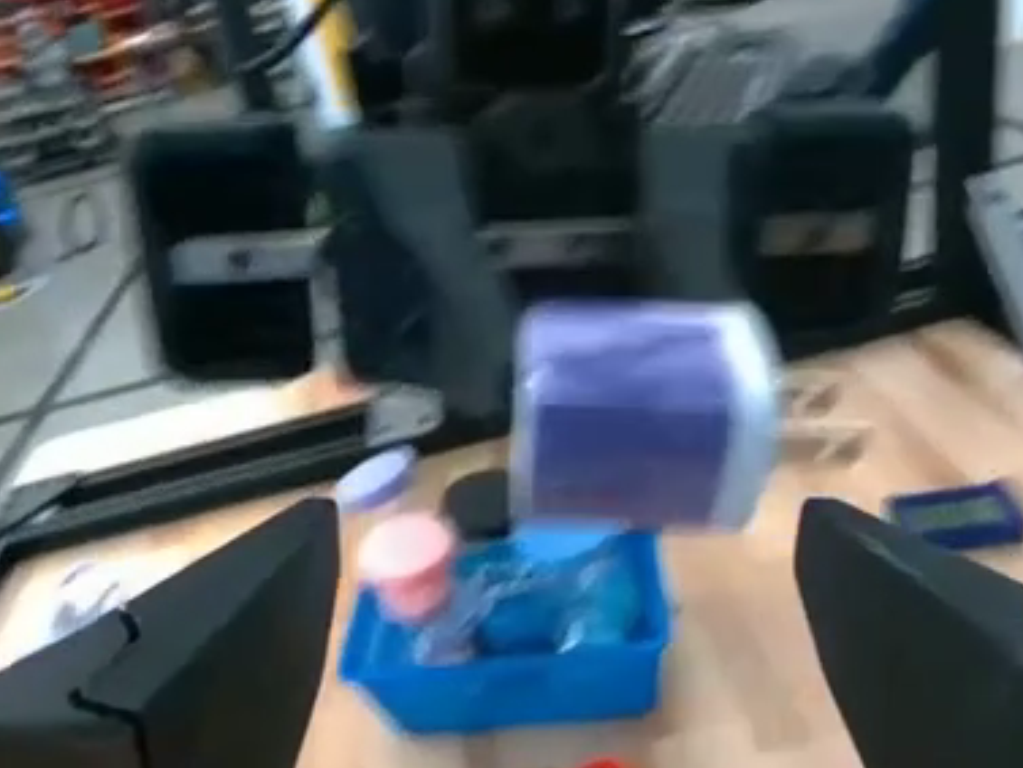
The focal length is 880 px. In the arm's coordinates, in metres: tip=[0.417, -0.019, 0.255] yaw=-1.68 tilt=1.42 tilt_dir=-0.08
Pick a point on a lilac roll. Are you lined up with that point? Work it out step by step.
Lilac roll: at (644, 413)
Going straight down, the gripper lands: below the picture
Error right in the picture ~ 0.012 m
Error up in the picture ~ 0.014 m
Picture right, in the arm's axes = (cos(yaw), sin(yaw)) = (cos(-1.68), sin(-1.68)) = (-0.109, -0.994)
Picture up, in the arm's axes = (-sin(yaw), cos(yaw)) = (0.994, -0.109)
Move = error right * picture right + error up * picture up = 0.012 * (-0.109, -0.994) + 0.014 * (0.994, -0.109) = (0.013, -0.013) m
New position = tip + move = (0.417, -0.019) + (0.013, -0.013) = (0.430, -0.032) m
Length of the move = sqrt(0.013**2 + (-0.013)**2) = 0.018 m
Lined up (within 0.02 m)? 0.018 < 0.02, so yes
